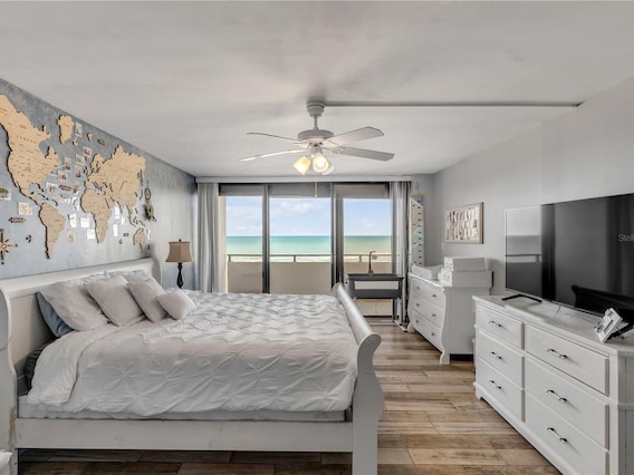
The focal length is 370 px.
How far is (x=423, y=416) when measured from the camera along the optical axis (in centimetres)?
295

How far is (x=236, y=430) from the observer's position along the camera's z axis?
220 centimetres

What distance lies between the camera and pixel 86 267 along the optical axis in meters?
3.05

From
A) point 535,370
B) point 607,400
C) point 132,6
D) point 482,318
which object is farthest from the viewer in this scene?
point 482,318

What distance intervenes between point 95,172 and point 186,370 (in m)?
2.12

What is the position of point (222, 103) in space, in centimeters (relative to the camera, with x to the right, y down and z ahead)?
(-69, -98, 267)

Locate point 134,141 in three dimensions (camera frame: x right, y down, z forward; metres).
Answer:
(-1.88, -0.99, 3.75)

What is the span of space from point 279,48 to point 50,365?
223 cm

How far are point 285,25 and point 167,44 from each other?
0.62 meters

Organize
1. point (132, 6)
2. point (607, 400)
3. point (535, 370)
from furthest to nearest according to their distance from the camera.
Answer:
point (535, 370) > point (607, 400) > point (132, 6)

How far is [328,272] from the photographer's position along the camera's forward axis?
6.43 meters

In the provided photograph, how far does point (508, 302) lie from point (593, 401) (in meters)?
1.16

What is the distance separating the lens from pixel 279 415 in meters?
2.21

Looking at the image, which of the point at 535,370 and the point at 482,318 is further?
the point at 482,318

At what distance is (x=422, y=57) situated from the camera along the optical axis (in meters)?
2.03

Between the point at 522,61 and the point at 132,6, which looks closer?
the point at 132,6

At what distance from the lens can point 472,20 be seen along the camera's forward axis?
168 centimetres

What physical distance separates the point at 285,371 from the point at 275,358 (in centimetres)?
10

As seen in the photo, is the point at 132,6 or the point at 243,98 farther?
the point at 243,98

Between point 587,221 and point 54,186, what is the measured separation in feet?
12.2

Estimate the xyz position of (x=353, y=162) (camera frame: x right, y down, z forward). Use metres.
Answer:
(0.47, -0.99, 4.91)

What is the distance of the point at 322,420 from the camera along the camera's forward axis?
2204 mm

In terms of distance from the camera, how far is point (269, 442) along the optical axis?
2197 mm
